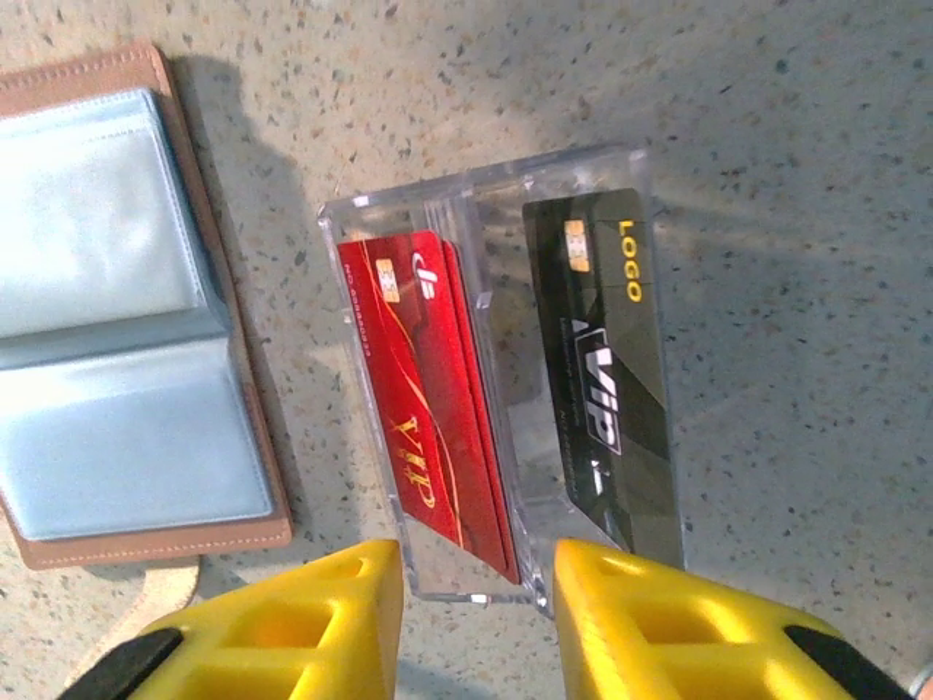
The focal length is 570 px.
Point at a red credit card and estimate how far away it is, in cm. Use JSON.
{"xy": [403, 277], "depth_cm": 13.4}
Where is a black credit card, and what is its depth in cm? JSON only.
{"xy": [588, 239], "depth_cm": 11.9}
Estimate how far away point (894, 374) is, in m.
0.167
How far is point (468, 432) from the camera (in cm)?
13.5
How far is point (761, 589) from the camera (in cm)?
19.1
